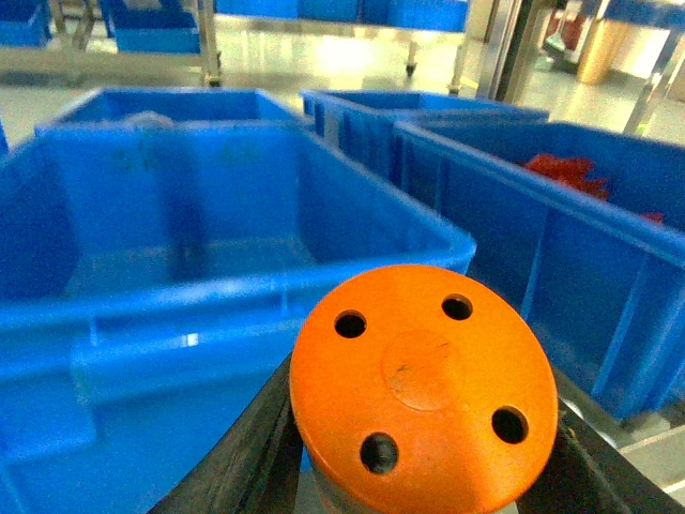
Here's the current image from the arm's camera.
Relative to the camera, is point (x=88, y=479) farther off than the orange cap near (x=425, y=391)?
Yes.
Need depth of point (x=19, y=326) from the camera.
16.5 centimetres.
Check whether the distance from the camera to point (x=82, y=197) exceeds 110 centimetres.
No.
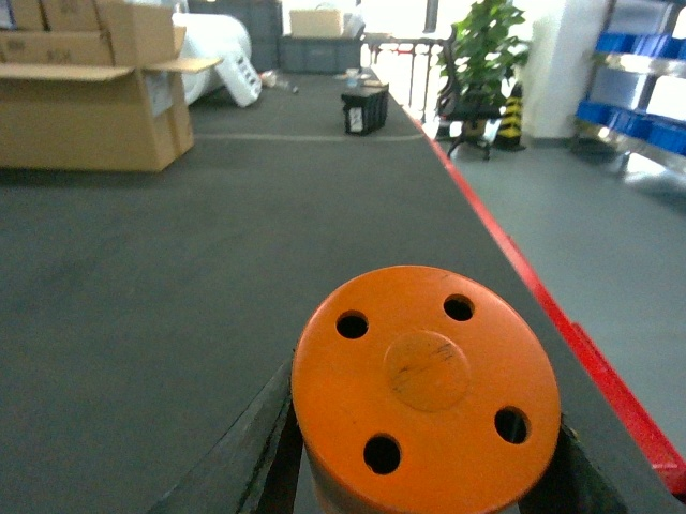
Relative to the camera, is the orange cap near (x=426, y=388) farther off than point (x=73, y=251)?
No.
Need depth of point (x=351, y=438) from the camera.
6.6 centimetres.
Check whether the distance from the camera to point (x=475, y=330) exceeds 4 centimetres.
Yes.
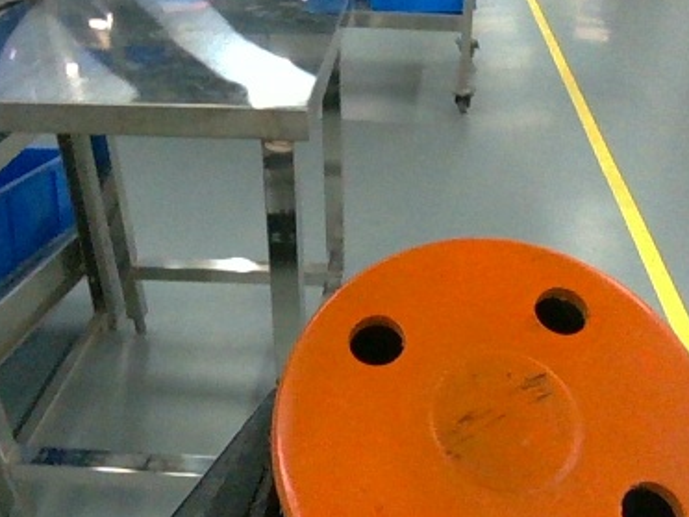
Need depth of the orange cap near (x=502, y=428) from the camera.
6.8 centimetres.
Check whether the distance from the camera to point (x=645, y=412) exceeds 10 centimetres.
No.
